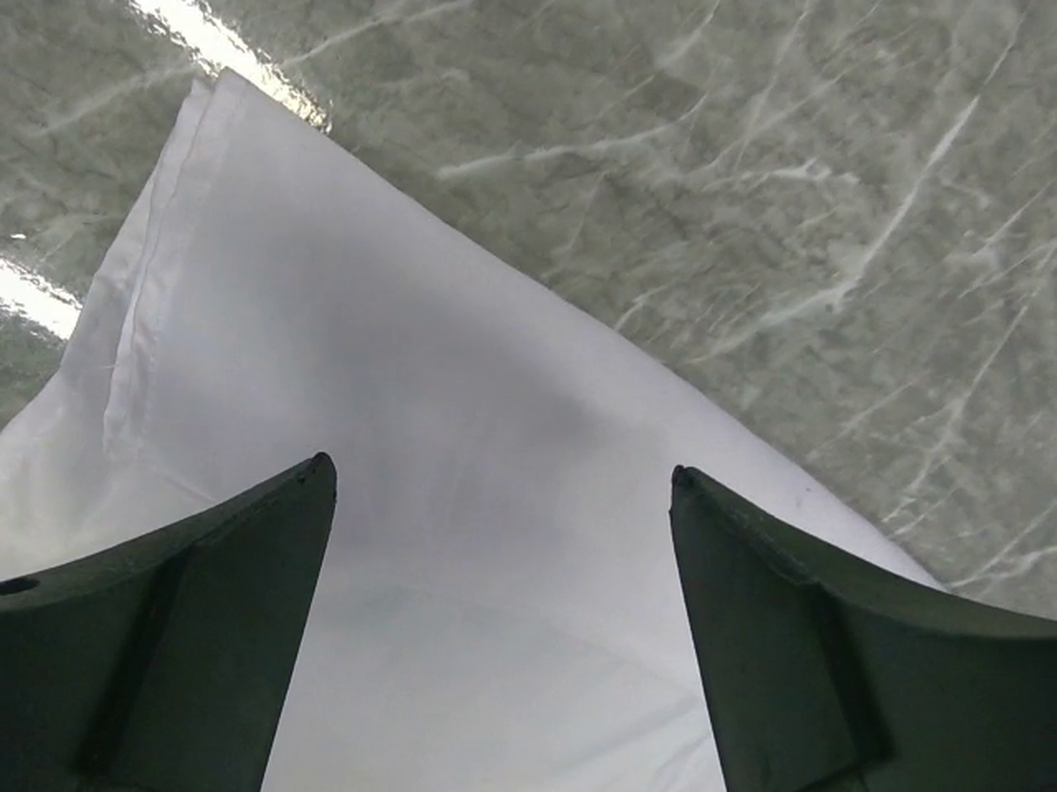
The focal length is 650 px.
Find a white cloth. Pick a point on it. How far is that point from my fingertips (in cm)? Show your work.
Where the fingertips would meet: at (500, 477), depth ≈ 14.9 cm
White cloth: at (284, 312), depth ≈ 19.1 cm
Ahead = object depth - fingertip depth = 19.1 - 14.9 = 4.2 cm
Right of the fingertips ≈ -6.6 cm
Down from the fingertips ≈ -4.4 cm
Distance = sqrt(ahead^2 + right^2 + down^2) = sqrt(4.2^2 + (-6.6)^2 + (-4.4)^2) = 9.0 cm
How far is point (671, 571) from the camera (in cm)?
28.7
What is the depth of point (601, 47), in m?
0.20
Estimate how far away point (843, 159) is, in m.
0.25
